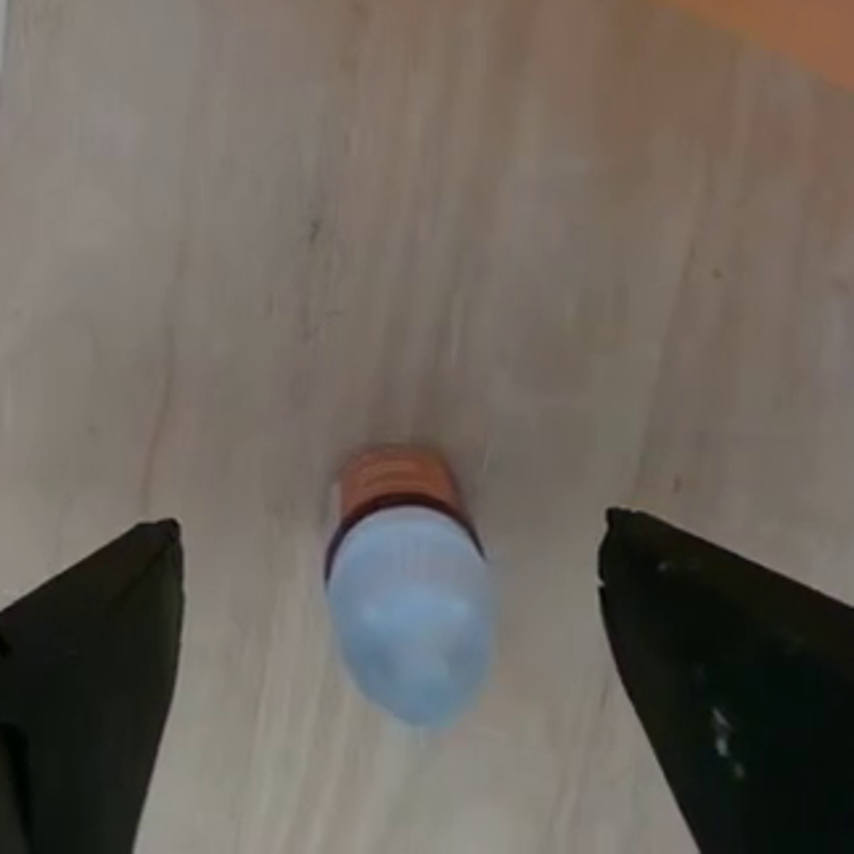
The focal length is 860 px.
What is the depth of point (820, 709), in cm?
6.6
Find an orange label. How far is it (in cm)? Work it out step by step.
Location: (397, 477)
Endpoints: (339, 482), (453, 482)
Span in pixels = 453 - 339 = 114 px
Actual span: about 1.5 cm
Depth = focal length * actual span / span in pixels = 860 * 1.5 / 114 = 11.3 cm
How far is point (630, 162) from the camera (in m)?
0.112
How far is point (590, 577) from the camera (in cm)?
12.4
